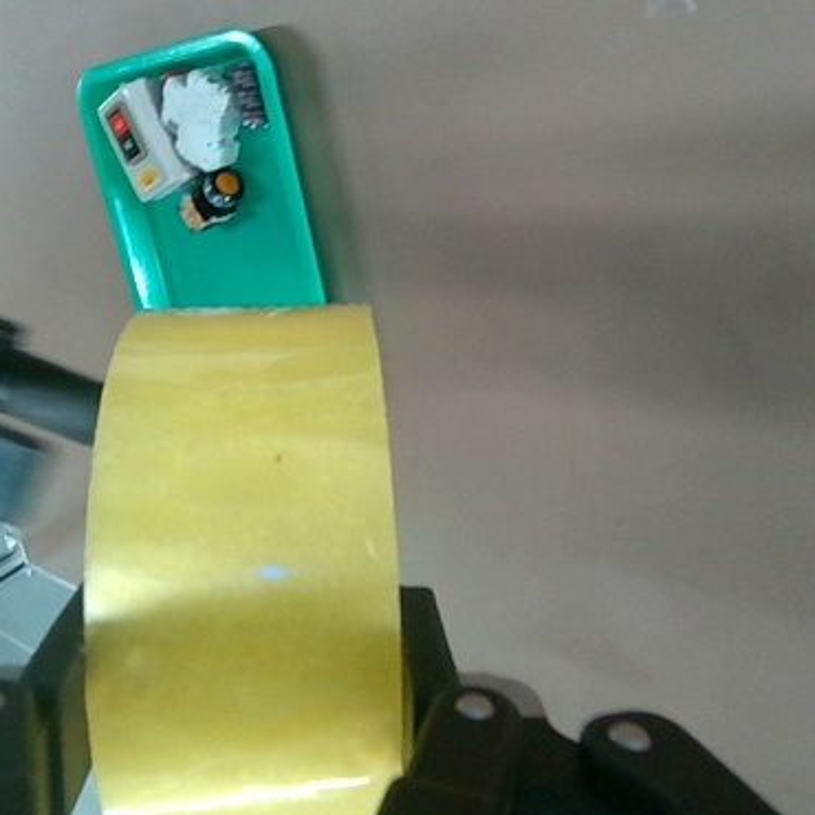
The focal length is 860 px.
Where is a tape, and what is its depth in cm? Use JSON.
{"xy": [247, 719], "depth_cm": 12.8}
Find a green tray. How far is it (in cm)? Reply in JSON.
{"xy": [256, 261], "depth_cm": 78.9}
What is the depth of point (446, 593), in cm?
80.7
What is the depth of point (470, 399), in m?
0.702
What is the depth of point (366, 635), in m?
0.130
